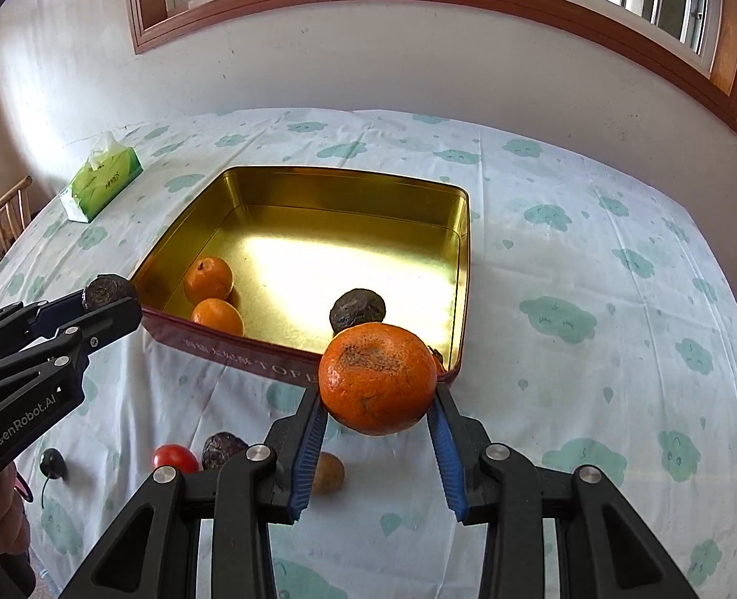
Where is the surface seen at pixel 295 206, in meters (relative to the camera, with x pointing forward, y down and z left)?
(0.314, -0.095, 0.075)

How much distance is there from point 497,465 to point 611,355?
8.58 inches

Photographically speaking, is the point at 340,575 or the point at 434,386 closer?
the point at 434,386

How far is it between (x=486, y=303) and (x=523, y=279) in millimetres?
49

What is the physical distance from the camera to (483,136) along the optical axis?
0.437 meters

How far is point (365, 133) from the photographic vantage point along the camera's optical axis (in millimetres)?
432

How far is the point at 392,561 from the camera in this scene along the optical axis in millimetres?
132

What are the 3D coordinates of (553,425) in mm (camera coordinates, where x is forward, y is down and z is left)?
(177, 83, -123)

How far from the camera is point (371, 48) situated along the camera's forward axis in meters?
0.497

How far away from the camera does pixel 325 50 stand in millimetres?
520

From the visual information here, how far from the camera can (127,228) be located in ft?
1.045

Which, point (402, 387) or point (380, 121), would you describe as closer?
point (402, 387)

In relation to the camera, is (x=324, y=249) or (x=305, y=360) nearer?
(x=305, y=360)

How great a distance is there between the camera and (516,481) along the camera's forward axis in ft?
0.198

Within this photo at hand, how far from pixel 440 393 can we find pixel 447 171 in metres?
0.330

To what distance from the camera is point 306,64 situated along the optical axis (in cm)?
55.0

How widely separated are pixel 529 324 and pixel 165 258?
30.0 cm
